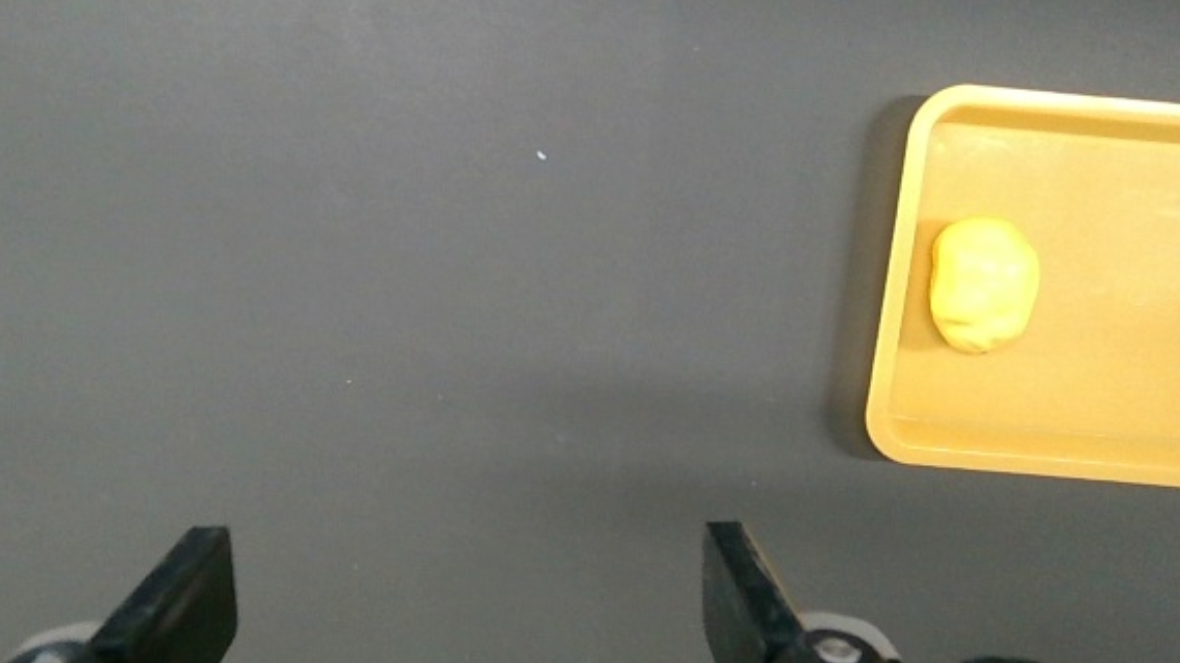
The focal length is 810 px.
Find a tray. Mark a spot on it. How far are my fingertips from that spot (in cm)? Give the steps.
Where the fingertips would meet: pixel (471, 577), depth ≈ 16.4 cm
Tray: pixel (1077, 400), depth ≈ 58.4 cm
Forward = object depth - fingertip depth = 58.4 - 16.4 = 42.0 cm
Right of the fingertips ≈ 41.7 cm
Down from the fingertips ≈ 3.1 cm
Distance = √(forward² + right² + down²) = √(42.0² + 41.7² + 3.1²) = 59.3 cm
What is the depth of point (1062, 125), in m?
0.55
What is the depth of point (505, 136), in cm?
56.6
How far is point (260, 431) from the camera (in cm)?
59.9
